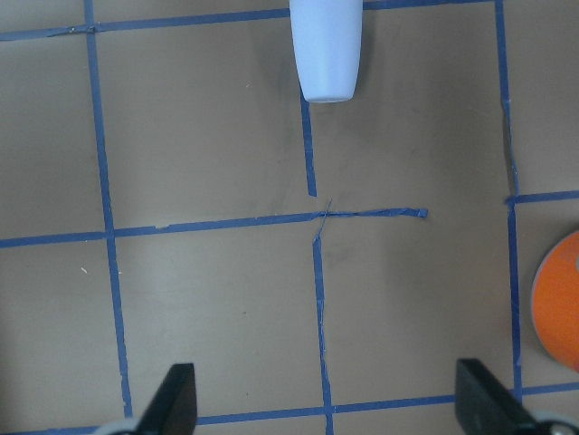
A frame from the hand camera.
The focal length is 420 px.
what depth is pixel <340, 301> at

50.8 centimeters

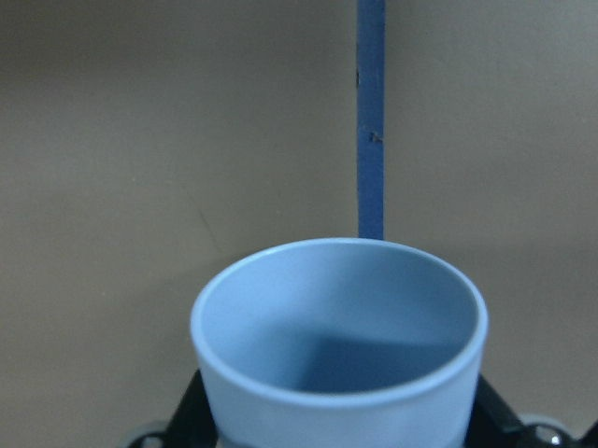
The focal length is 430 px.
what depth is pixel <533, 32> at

16.2 centimeters

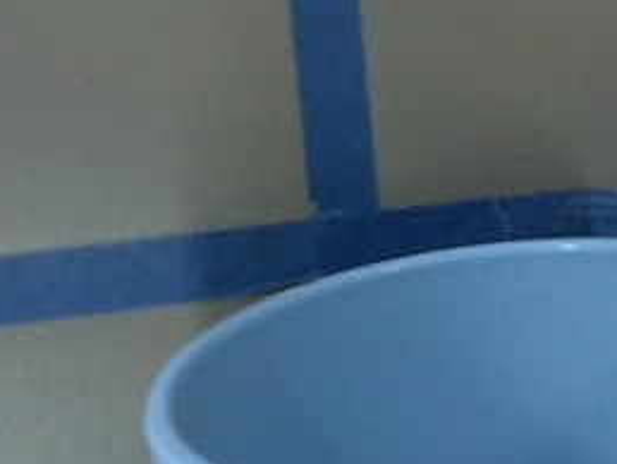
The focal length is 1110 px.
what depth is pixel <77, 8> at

16.0 centimeters

